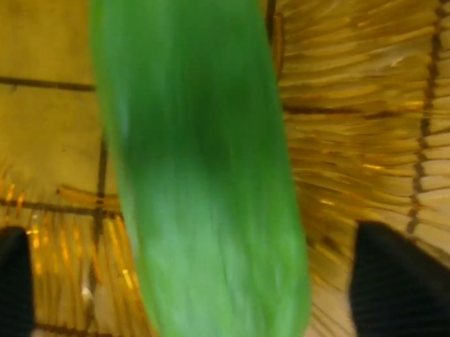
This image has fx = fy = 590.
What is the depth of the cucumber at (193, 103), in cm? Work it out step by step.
True size ~ 5.4 cm
Edge pixels: (101, 120), (277, 88)
Apparent size = sqrt((277 - 101)**2 + (120 - 88)**2) = 179 px
Distance from the camera = focal length * true size / apparent size = 590 * 5.4 / 179 = 17.8 cm
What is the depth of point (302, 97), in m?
0.17
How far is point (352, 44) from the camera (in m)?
0.17
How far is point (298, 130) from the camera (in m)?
0.17
